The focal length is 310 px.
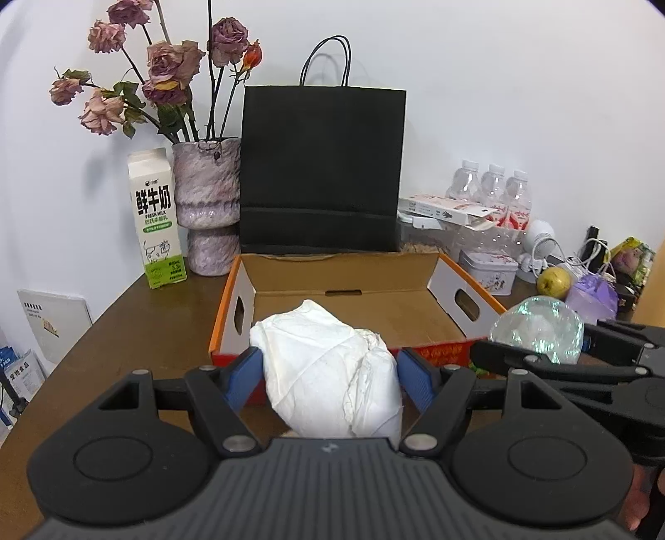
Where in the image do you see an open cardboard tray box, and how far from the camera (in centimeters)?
(416, 303), 47.8 centimeters

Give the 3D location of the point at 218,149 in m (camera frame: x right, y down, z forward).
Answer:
(-0.175, -0.198, 0.430)

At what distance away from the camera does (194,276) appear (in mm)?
525

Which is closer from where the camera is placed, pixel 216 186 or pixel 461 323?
pixel 461 323

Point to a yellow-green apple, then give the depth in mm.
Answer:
(553,283), 462 mm

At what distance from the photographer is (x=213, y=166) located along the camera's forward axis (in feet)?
1.438

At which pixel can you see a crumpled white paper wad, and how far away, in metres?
(333, 374), 0.135 metres

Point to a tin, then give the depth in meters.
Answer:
[491,270], 0.493 meters

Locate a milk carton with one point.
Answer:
[155, 220]

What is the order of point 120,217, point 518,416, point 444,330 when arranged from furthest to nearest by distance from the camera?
point 120,217, point 444,330, point 518,416

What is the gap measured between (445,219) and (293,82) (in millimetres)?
364

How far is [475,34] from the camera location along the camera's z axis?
16.48 inches

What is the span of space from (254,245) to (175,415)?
1.028ft

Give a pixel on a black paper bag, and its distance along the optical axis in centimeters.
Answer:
[321, 166], 45.4 centimeters

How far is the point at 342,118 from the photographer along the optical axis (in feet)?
1.379

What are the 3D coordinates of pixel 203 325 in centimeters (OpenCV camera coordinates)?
(-17.6, 6.6, 40.1)

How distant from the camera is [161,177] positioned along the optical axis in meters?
0.420

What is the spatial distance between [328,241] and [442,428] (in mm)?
448

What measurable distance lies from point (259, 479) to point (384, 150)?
45.7cm

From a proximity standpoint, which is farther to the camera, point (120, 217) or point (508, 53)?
point (120, 217)

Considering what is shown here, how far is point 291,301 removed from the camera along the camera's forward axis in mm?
467

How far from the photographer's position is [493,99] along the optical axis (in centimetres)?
47.9

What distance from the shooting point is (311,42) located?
447 mm
